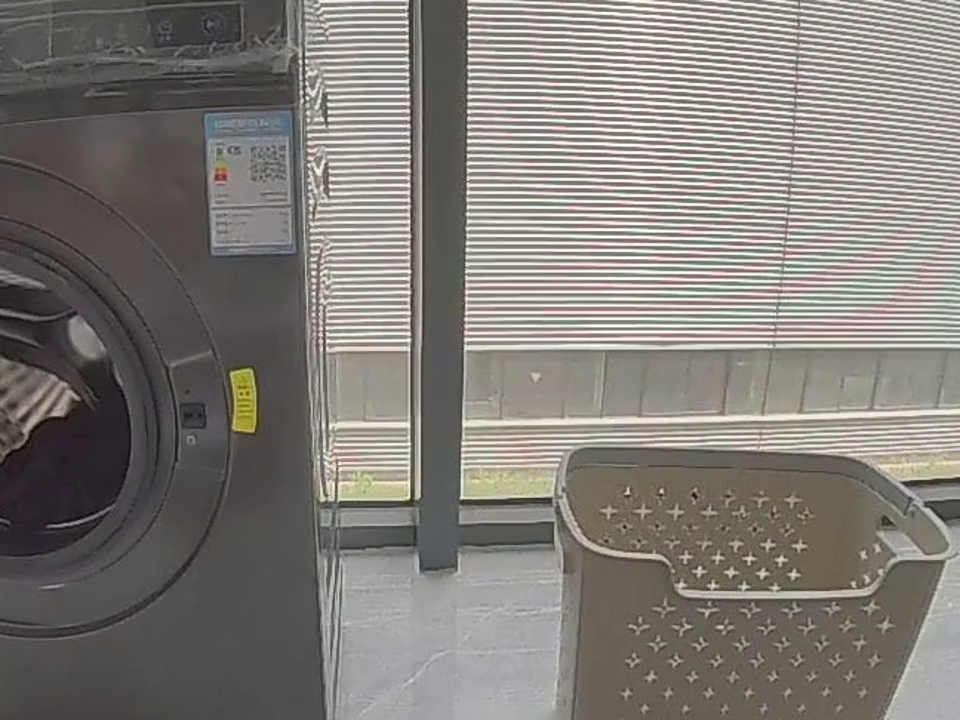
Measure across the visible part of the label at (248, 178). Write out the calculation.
True size ≈ 10.9 cm
Edge pixels: (247, 112), (251, 254)
Size in pixels = √((251 - 247)² + (254 - 112)²) = 142 px
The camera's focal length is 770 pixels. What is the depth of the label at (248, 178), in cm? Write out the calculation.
Distance = focal length × true size / size in pixels = 770 × 10.9 / 142 = 59.1 cm
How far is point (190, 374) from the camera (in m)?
0.63
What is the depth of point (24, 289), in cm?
62.3
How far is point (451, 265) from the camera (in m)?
1.11
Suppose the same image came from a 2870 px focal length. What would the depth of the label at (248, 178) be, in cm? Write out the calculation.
Distance = focal length × true size / size in pixels = 2870 × 10.9 / 142 = 220.3 cm
